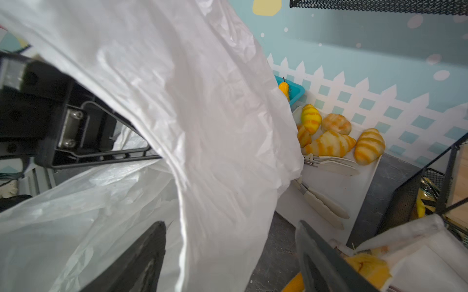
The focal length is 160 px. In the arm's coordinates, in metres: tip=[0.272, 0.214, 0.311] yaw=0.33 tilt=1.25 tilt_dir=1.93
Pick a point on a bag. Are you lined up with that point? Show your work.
Bag: pixel (96, 37)
Where the gripper would land, going straight down: (241, 287)
Gap right in the image ≈ -0.045 m
Gap up in the image ≈ 0.043 m
Image right, in the arm's axes = (cos(yaw), sin(yaw)) = (cos(0.33), sin(0.33)) = (0.946, 0.324)
Image up, in the arm's axes = (-sin(yaw), cos(yaw)) = (-0.324, 0.946)
Move = gap right × image right + gap up × image up = -0.045 × (0.946, 0.324) + 0.043 × (-0.324, 0.946) = (-0.057, 0.026) m
Goal = tip + move = (0.272, 0.214) + (-0.057, 0.026) = (0.215, 0.240) m
Length of the move = √((-0.057)² + 0.026²) = 0.063 m
Lined up (within 0.02 m)? 0.063 ≥ 0.02, so no
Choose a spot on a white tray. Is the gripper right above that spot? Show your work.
White tray: pixel (346, 189)
Where the gripper would land, going straight down: (241, 287)
Gap right in the image ≈ 0.271 m
Gap up in the image ≈ 0.169 m
Image right, in the arm's axes = (cos(yaw), sin(yaw)) = (cos(0.33), sin(0.33)) = (0.946, 0.324)
Image up, in the arm's axes = (-sin(yaw), cos(yaw)) = (-0.324, 0.946)
Move = gap right × image right + gap up × image up = 0.271 × (0.946, 0.324) + 0.169 × (-0.324, 0.946) = (0.202, 0.248) m
Goal = tip + move = (0.272, 0.214) + (0.202, 0.248) = (0.474, 0.462) m
Length of the move = √(0.202² + 0.248²) = 0.320 m
Lined up (within 0.02 m)? 0.320 ≥ 0.02, so no
